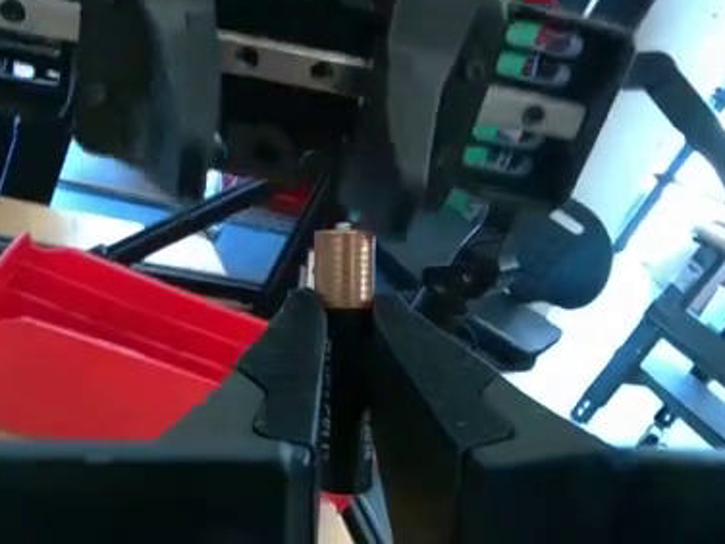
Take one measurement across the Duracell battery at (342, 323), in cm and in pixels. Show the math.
Actual size ≈ 4.3 cm
Endpoints: (340, 493), (344, 224)
Apparent size = √((344 - 340)² + (493 - 224)²) = 269 px
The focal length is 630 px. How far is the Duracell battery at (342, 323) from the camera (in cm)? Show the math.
Depth = focal length · actual size / apparent size = 630 · 4.3 / 269 = 10.1 cm
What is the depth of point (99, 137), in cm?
15.4
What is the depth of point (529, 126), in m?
0.174
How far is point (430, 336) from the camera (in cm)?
8.2
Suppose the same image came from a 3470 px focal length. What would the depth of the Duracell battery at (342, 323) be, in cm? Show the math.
Depth = focal length · actual size / apparent size = 3470 · 4.3 / 269 = 55.5 cm
